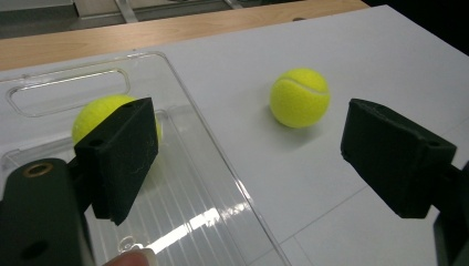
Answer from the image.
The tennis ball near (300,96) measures 61 millimetres across.
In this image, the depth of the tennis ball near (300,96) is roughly 244 millimetres.
